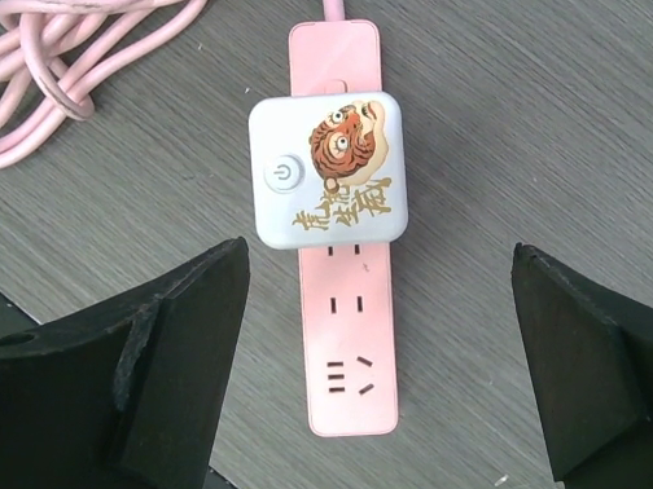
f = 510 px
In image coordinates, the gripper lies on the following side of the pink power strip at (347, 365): right.
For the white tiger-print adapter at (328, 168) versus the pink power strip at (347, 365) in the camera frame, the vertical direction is up.
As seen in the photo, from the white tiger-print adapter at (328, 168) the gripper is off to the right.
